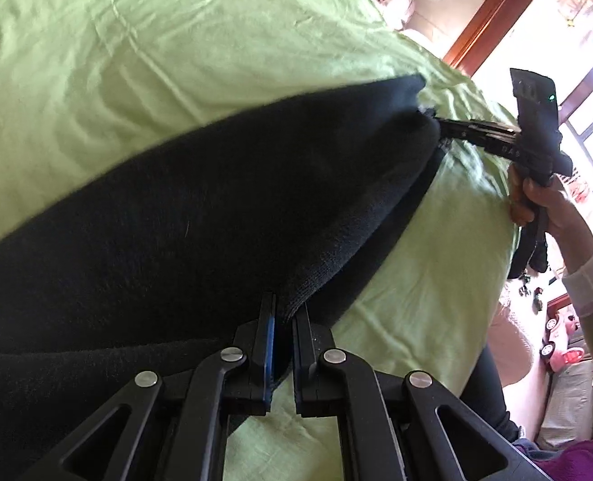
1. How far off is the surface at (275,116) from whoever took this picture?
Somewhere near 18.0 cm.
2. Estimate how far from the lens the surface at (169,58) is.
Around 20.2 cm.
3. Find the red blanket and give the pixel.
I can't tell, because I don't see any red blanket.
4. Using depth, how far is the green bed sheet @ (145,63) from the surface at (402,386)?
Estimated: 29.8 cm.
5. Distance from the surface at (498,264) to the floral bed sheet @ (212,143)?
I can't answer that: there isn't a floral bed sheet in the photo.
